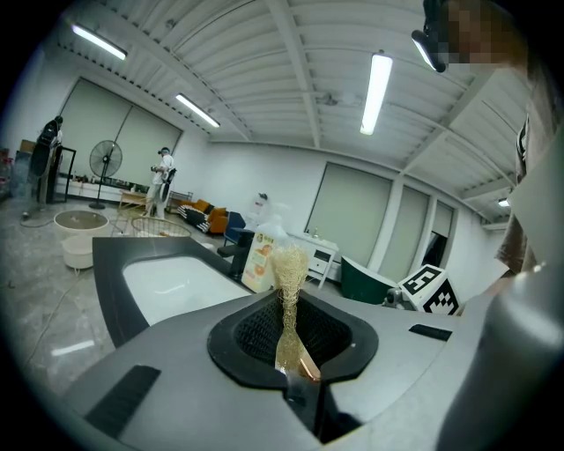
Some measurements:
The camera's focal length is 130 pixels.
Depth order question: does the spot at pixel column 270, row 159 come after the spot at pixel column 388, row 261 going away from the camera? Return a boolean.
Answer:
true
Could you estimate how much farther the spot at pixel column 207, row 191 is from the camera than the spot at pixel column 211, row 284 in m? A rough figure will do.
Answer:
approximately 3.5 metres
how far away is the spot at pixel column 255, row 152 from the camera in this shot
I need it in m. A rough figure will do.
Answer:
approximately 3.5 metres
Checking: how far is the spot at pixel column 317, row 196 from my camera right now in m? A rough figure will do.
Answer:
approximately 3.1 metres
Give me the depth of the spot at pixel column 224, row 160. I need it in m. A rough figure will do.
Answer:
approximately 3.8 metres
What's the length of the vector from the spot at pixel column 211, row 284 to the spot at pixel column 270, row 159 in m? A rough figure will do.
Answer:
approximately 3.6 metres
